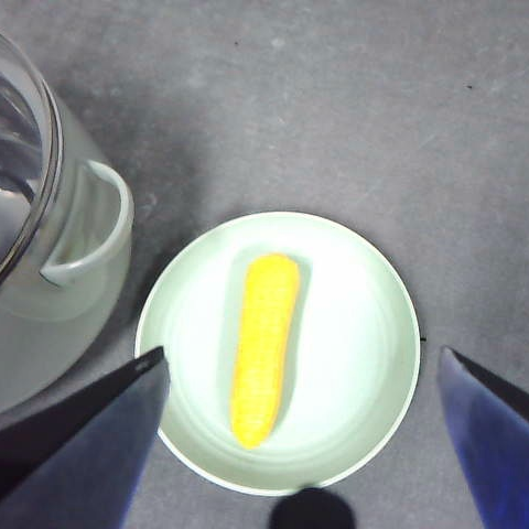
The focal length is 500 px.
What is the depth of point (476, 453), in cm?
10.9
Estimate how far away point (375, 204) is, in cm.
42.6
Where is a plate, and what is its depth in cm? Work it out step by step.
Pixel: (371, 331)
Opposite edges: (240, 217), (321, 486)
Size in the image = sqrt((321 - 240)**2 + (486 - 217)**2) = 281 px
Actual size ~ 20.3 cm
Depth = focal length * actual size / size in the image = 500 * 20.3 / 281 = 36.1 cm
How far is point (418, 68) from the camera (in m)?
0.482
